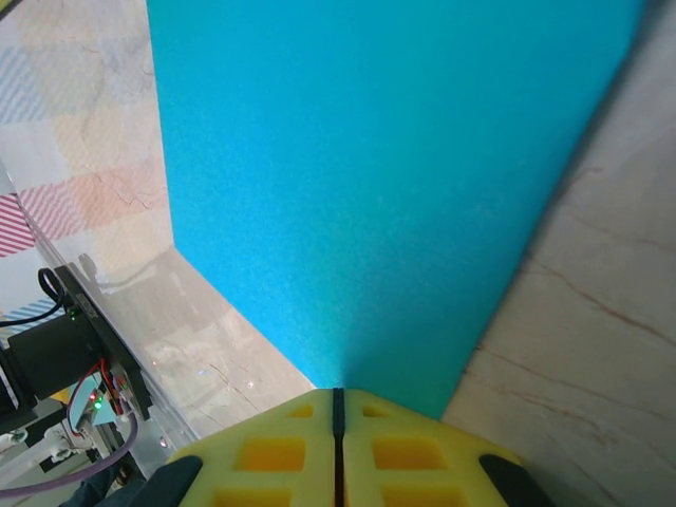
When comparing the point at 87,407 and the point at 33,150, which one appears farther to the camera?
the point at 87,407

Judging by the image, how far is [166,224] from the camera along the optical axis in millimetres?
140

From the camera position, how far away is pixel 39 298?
636 mm

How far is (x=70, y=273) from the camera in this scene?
0.417 meters

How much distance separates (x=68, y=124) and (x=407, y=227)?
0.190 metres

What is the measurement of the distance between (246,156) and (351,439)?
2.28 inches

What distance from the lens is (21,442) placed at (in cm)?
113.6

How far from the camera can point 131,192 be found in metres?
0.156

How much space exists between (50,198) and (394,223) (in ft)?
1.151

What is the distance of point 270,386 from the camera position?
0.127m

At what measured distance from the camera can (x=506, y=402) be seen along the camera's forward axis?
60 mm

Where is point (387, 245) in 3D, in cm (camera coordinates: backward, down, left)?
(-6.6, -0.2, -0.9)

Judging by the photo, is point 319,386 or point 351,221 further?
point 319,386

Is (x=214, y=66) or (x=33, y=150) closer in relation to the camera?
(x=214, y=66)

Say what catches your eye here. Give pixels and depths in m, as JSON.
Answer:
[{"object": "sheet", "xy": [370, 190], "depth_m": 0.063}]

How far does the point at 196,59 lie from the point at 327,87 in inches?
1.54

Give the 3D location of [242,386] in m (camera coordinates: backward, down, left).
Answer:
(-0.148, 0.047, 0.032)

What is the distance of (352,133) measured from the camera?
6.2 centimetres
